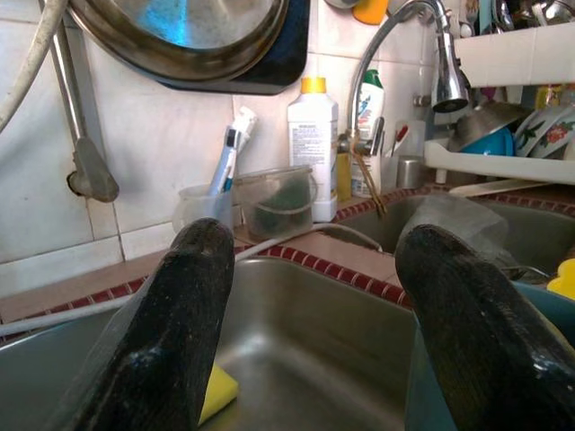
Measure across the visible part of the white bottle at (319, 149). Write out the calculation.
Actual size: about 7.4 cm
Edge pixels: (289, 149), (336, 149)
Size in the image = 336 - 289 = 47 px
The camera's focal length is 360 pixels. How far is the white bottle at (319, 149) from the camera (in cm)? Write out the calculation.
Distance from the camera = focal length * actual size / size in the image = 360 * 7.4 / 47 = 56.7 cm
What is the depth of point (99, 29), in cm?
38.1
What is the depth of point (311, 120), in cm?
55.2
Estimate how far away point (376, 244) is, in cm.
71.4
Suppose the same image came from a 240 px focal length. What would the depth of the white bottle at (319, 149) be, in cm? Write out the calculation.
Distance from the camera = focal length * actual size / size in the image = 240 * 7.4 / 47 = 37.8 cm
